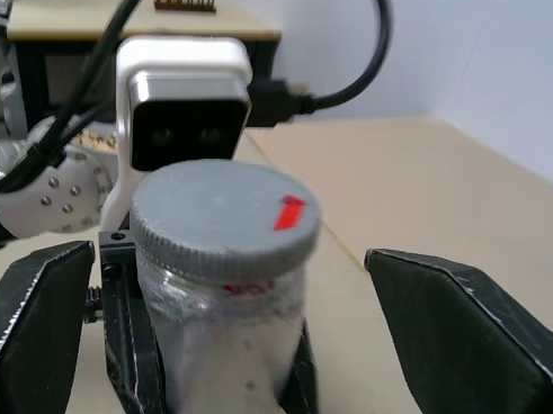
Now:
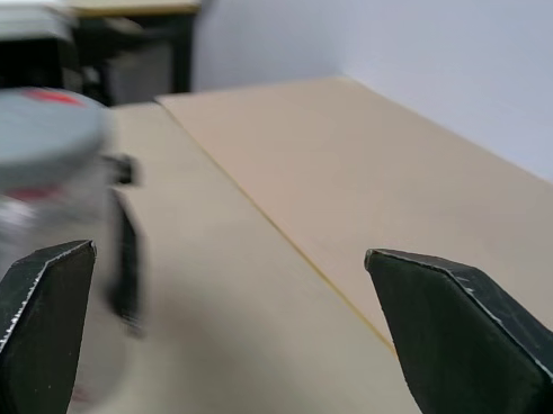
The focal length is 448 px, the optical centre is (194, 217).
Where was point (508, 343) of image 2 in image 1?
on the gripper
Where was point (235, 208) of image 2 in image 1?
[322, 251]
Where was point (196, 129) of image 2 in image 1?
[280, 163]
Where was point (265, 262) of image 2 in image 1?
[354, 313]
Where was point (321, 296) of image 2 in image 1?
hidden
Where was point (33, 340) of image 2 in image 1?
on the gripper
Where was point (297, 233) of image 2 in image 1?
hidden
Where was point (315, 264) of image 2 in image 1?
hidden
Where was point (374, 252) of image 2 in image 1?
on the gripper
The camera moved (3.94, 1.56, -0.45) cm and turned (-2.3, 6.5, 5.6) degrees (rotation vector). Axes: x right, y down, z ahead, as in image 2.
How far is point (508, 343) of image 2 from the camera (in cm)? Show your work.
Same point in image 1: it moves with the camera, so can't triangulate
Depth by eye ≈ 6.2 cm
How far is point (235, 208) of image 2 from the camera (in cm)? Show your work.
Same point in image 1: (322, 251)
Lens distortion: small
Corrected for the turn = (322, 251) rotated by (2.3, -6.5, -5.6) degrees = (270, 222)
Disparity in x = 270 − 235 = 35 px
Pixels from centre = 270 − 194 = 76 px
Depth = (focal length × move right − pixels from centre × move ahead) ÷ disparity = (448 × 3.94 − 76 × (-0.45)) ÷ 35 = (1765.12 − (-34.2)) ÷ 35 = 1799.32 ÷ 35 = 51.4 cm
